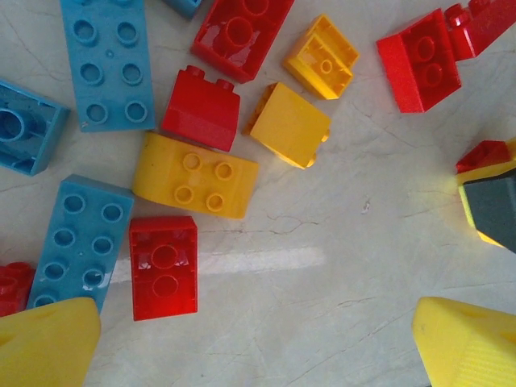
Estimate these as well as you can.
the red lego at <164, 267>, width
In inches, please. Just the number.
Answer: 1.2
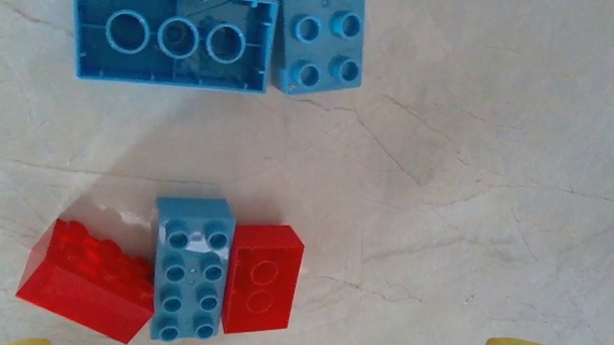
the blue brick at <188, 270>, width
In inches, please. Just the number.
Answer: 1.2
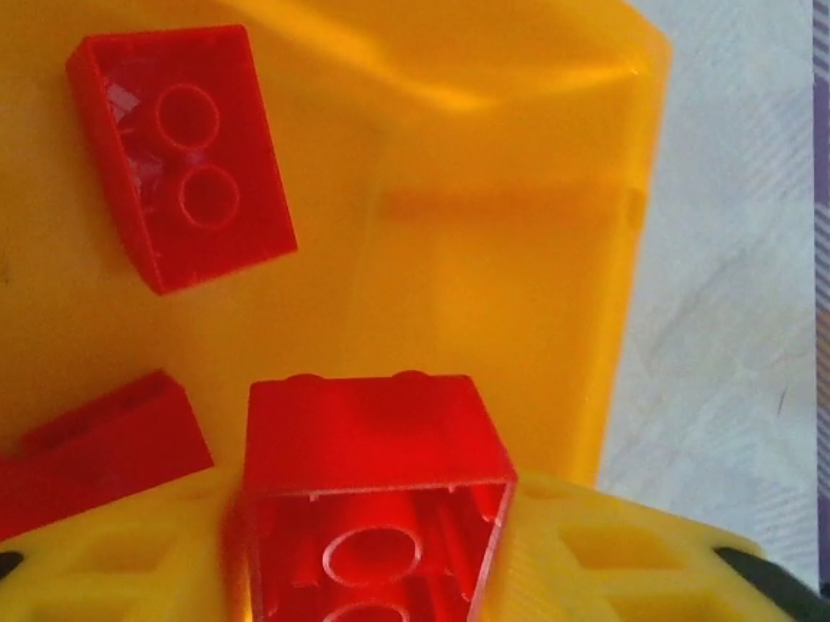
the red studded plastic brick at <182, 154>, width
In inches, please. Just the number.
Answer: 1.4
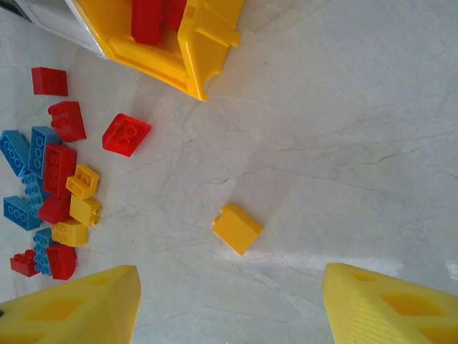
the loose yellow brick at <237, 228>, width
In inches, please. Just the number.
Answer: 1.6
